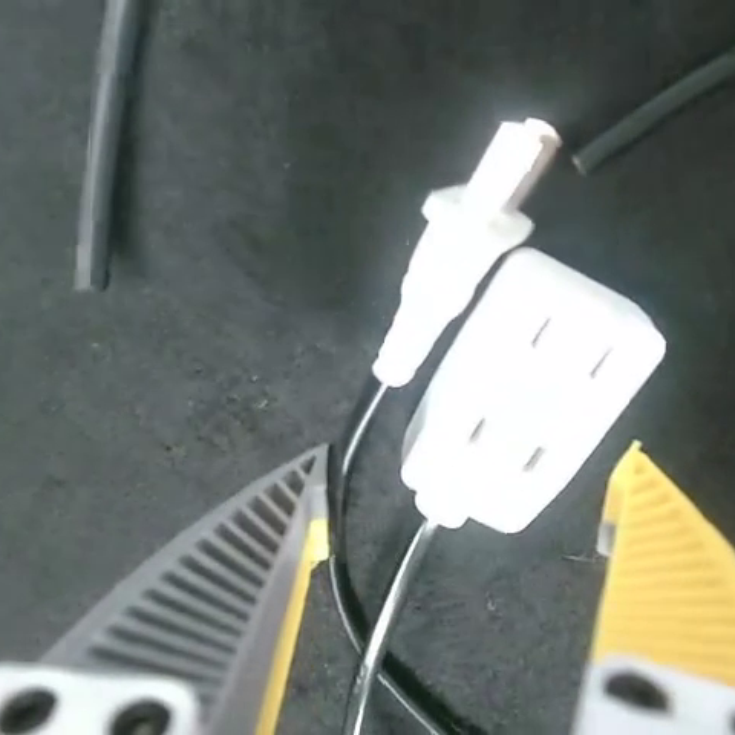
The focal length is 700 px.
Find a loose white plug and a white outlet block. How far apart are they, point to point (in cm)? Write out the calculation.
Loose white plug: at (454, 270), depth ~ 11.9 cm
White outlet block: at (529, 389), depth ~ 11.9 cm
Difference across the image ~ 2.4 cm
Depth difference = 11.9 - 11.9 = 0.0 cm
Total distance = sqrt(difference across the image**2 + depth difference**2) = sqrt(2.4**2 + 0.0**2) = 2.4 cm
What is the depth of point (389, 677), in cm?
17.5
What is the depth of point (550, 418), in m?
0.121
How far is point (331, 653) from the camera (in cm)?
17.2
